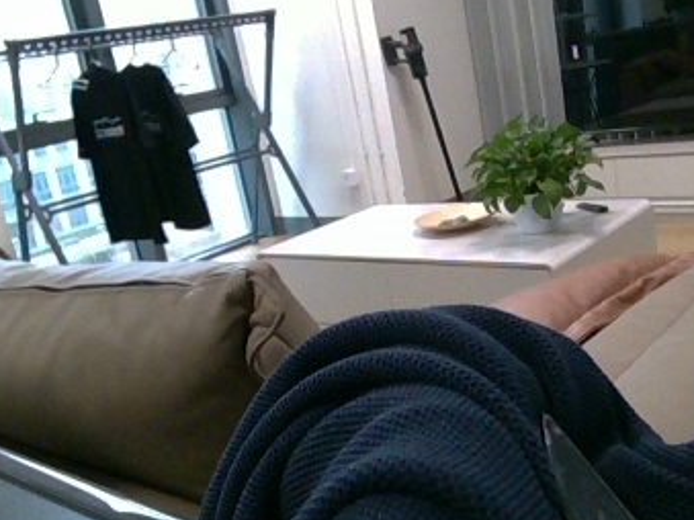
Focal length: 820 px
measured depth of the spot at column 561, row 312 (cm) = 111.5
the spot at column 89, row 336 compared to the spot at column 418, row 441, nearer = spot at column 418, row 441
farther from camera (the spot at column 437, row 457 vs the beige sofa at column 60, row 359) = beige sofa at column 60, row 359
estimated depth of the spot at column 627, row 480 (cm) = 10.5
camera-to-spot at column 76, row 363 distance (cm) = 74.9
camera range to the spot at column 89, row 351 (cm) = 74.3
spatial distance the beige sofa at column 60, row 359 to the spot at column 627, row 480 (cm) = 72.6
